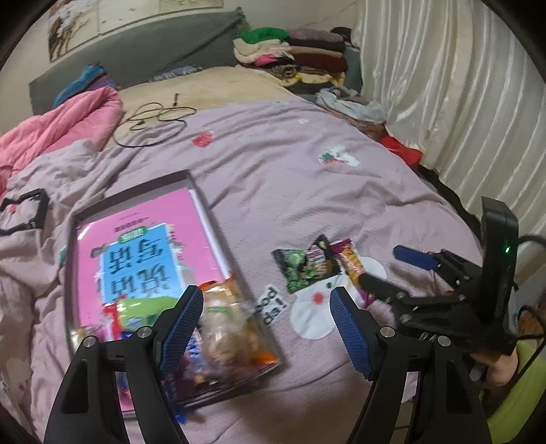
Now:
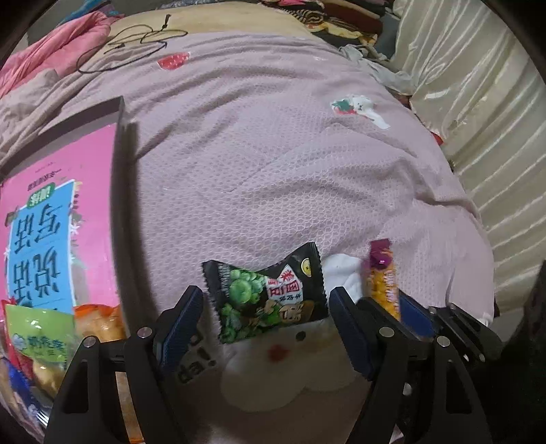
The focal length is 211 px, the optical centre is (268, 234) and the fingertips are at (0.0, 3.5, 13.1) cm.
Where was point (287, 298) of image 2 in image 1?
[317, 259]
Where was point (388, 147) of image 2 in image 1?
[359, 177]
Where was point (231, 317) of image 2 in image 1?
[292, 274]
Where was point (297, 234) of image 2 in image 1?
[315, 233]
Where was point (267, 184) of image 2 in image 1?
[293, 213]
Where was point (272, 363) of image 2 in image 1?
[316, 304]
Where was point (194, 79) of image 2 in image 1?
[229, 155]
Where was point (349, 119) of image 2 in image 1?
[331, 166]
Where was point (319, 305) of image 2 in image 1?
[334, 263]
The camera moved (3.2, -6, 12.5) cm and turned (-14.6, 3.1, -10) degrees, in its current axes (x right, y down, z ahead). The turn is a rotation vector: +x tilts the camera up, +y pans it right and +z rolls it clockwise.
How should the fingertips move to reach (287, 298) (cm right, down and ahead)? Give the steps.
Same point in image 1: (317, 259)
Lens distortion: small
Without the rotation = (317, 259) rotated by (14.6, -3.1, 10) degrees = (305, 212)
Disparity in y = 212 - 298 = -86 px
Pixels from centre = 212 - 234 = -22 px
Depth = (focal length * move down - pixels from centre * move ahead) / disparity = (211 * (-6) - (-22) * 12.5) / (-86) = (-1266 - (-275)) / (-86) = -991 / (-86) = 11.5 cm
Right of the camera ~ 1.0 cm
Down from the camera ~ 3.7 cm
From the fingertips = (right, down, depth) - fingertips = (1.0, 3.7, 11.5) - (0.0, 3.5, 13.1) = (1.0, 0.2, -1.6) cm
Between the fingers? yes
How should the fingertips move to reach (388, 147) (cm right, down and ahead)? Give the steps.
Same point in image 1: (359, 177)
Lens distortion: too large to triangulate
Depth by eye ~ 19.7 cm
Right of the camera ~ 13.6 cm
Down from the camera ~ -9.8 cm
From the fingertips = (right, down, depth) - fingertips = (13.6, -9.8, 19.7) - (0.0, 3.5, 13.1) = (13.6, -13.3, 6.6) cm
Between the fingers? no
